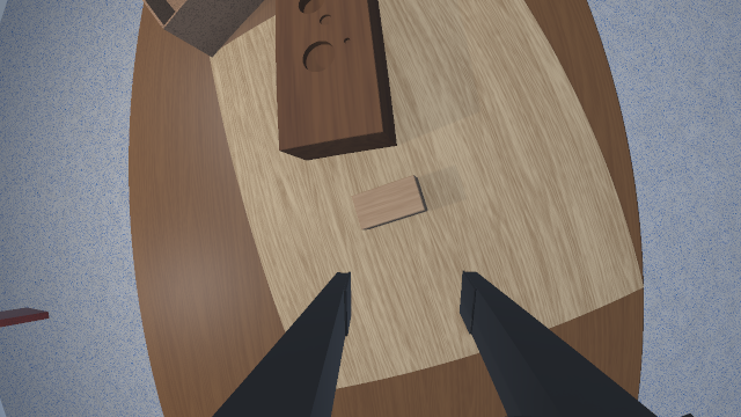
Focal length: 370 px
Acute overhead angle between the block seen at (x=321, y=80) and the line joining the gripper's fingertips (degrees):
84
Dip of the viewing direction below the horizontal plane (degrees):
75
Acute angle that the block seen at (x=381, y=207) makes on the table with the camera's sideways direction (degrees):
17
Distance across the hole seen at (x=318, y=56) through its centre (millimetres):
28
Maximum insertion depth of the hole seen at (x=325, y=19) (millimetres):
3
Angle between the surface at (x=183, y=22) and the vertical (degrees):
0
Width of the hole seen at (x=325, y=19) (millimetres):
11
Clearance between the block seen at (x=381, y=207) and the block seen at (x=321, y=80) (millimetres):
32
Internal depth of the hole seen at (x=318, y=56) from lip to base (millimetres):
7
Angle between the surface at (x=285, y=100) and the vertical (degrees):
90
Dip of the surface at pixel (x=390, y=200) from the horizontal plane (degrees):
0
